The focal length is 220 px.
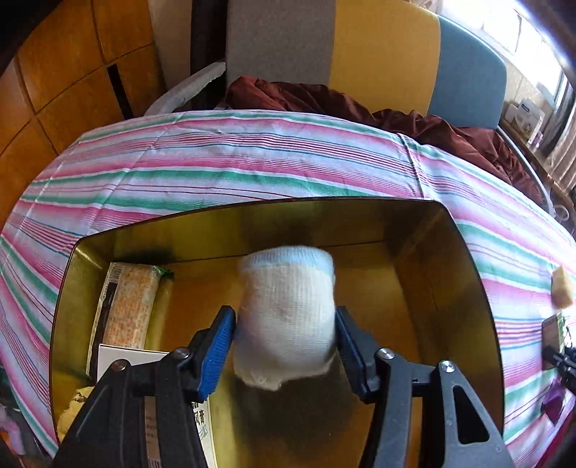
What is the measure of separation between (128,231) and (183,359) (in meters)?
0.099

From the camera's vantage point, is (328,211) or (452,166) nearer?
(328,211)

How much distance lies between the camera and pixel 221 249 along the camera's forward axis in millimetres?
151

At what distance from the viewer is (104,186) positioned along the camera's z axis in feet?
0.704

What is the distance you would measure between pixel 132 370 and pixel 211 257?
10.5 centimetres

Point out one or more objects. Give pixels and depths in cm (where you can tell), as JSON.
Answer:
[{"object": "white carton", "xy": [122, 355]}, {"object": "cracker packet", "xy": [126, 306], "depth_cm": 12.0}, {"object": "printed box", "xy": [203, 428]}, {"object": "rolled white sock", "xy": [288, 313], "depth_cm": 9.4}, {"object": "gold-lined box", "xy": [450, 259], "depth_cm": 11.3}]

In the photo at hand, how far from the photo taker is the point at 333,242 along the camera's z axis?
0.509ft

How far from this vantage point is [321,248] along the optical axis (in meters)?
0.161

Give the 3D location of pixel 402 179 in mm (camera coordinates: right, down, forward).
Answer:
(127, -76, 203)

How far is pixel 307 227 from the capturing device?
0.456ft

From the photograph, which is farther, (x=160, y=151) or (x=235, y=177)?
(x=160, y=151)

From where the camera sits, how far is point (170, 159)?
0.226 meters

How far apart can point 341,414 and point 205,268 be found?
138 mm

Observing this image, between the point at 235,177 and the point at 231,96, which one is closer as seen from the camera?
the point at 235,177

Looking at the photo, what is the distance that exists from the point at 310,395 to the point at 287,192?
0.161 meters

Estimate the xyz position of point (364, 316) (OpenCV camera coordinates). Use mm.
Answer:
(55, 45, 138)

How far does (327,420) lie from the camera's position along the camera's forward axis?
106mm

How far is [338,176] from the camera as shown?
202 mm
